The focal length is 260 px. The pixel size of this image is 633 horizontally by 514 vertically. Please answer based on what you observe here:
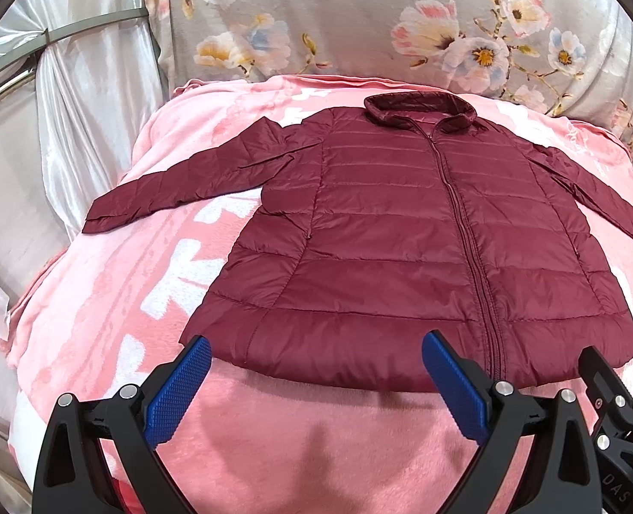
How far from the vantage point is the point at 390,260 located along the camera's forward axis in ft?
0.770

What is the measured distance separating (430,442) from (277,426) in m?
0.118

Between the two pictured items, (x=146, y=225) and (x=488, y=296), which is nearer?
(x=488, y=296)

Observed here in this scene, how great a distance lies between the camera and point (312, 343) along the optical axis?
0.181 m

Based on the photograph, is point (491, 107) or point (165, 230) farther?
point (491, 107)

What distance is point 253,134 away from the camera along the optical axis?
16.87 inches

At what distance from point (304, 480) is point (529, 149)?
602 millimetres

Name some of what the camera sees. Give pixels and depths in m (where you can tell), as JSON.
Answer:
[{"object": "maroon quilted puffer jacket", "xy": [401, 245], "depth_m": 0.242}, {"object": "pink blanket", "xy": [315, 451], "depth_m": 0.157}, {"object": "silvery curtain", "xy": [79, 129]}]

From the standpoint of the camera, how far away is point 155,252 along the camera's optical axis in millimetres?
312

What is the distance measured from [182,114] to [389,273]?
1.983 feet

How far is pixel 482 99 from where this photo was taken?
535 mm

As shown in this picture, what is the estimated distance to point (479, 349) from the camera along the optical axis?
6.20 inches

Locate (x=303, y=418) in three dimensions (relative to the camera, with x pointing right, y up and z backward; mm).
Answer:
(-10, -124, -175)

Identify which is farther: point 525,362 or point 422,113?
point 422,113

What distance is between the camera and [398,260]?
233 mm

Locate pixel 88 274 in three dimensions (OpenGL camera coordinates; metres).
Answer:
(-0.363, -0.028, -0.303)

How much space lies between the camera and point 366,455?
151mm

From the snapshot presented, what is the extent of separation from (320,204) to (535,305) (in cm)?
25.0
